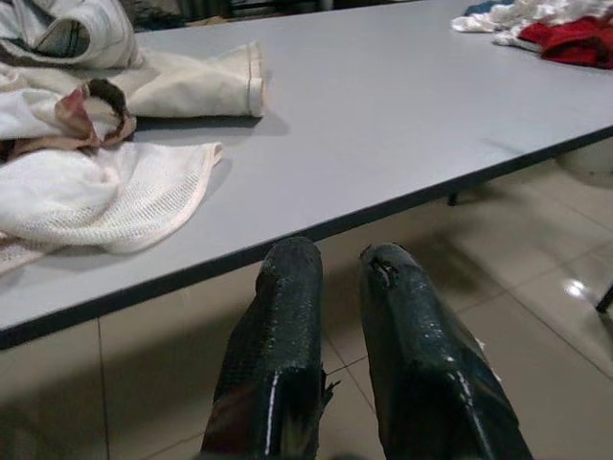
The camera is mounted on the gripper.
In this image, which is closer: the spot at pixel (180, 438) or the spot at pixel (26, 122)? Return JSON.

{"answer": "spot at pixel (26, 122)"}

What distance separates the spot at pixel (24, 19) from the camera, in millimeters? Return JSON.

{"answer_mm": 406}

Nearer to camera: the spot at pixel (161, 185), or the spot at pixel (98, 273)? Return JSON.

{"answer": "spot at pixel (98, 273)"}

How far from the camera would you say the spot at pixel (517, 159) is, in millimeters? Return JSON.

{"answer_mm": 343}

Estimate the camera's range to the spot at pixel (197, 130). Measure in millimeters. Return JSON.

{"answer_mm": 385}

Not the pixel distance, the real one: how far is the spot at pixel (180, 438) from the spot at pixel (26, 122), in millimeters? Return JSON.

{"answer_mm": 754}

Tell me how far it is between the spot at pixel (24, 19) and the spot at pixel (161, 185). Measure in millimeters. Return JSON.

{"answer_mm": 285}

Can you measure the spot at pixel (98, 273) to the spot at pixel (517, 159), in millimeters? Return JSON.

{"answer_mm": 343}

